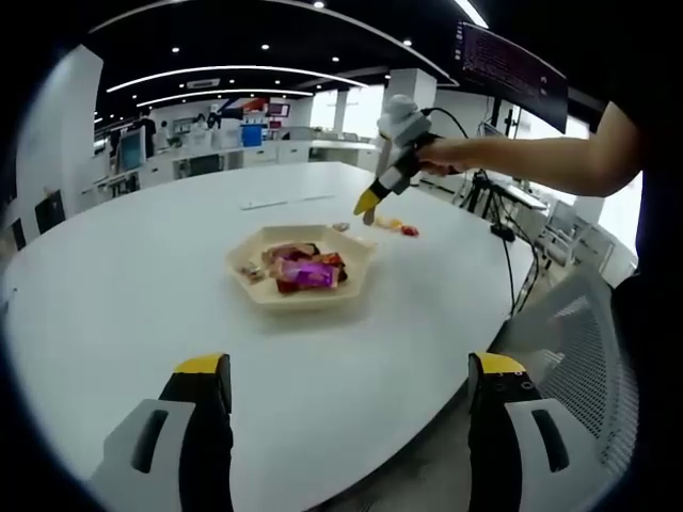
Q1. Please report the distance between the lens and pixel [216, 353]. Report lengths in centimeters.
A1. Estimated at 19.1 cm.

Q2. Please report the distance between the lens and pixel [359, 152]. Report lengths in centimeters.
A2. Estimated at 290.7 cm.

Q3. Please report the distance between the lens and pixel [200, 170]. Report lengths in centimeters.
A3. Estimated at 237.2 cm.

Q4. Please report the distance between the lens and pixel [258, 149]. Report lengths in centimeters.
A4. Estimated at 211.4 cm.

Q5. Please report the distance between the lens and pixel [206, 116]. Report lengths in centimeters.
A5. Estimated at 433.5 cm.

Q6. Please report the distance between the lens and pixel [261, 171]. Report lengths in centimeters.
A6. Estimated at 91.0 cm.

